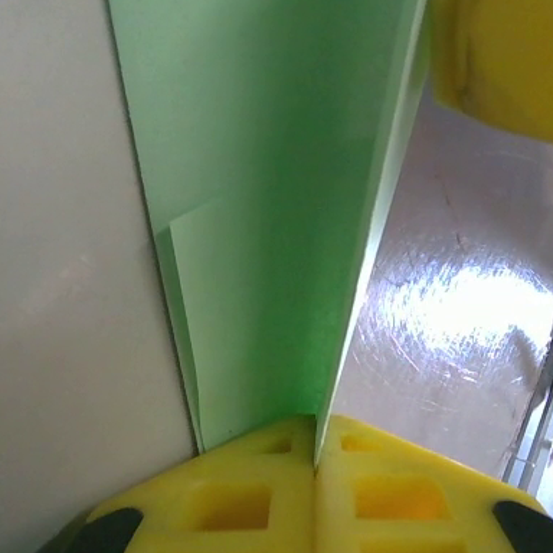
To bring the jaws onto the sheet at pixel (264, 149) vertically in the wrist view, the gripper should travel 0.049 m up.
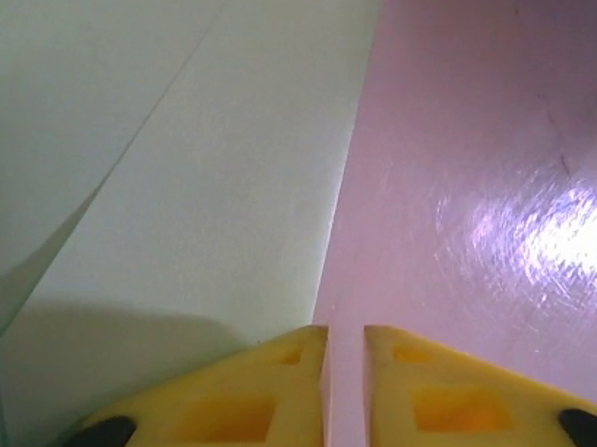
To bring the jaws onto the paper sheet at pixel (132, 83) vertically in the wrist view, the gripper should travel 0.048 m up.
